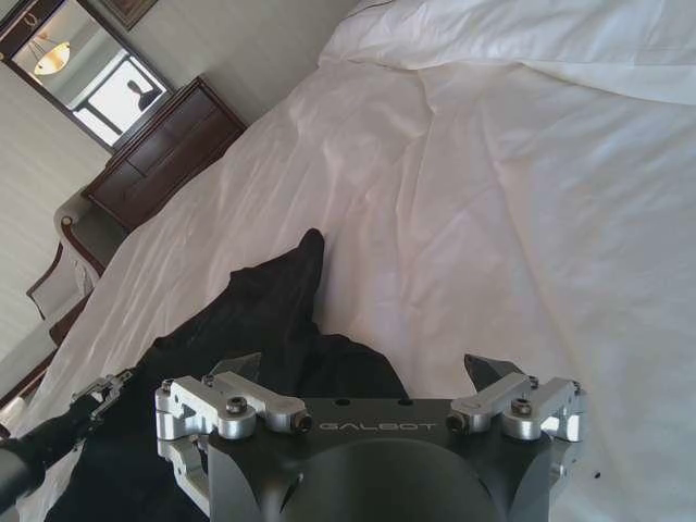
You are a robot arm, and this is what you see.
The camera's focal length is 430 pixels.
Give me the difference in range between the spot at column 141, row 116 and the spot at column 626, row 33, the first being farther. roughly 2.843 m
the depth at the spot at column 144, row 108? roughly 3.187 m
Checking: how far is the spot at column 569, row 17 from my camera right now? roughly 0.419 m
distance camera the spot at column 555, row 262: roughly 0.306 m
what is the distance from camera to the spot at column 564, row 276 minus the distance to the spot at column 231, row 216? roughly -0.611 m
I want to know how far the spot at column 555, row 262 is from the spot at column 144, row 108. roughly 3.527 m
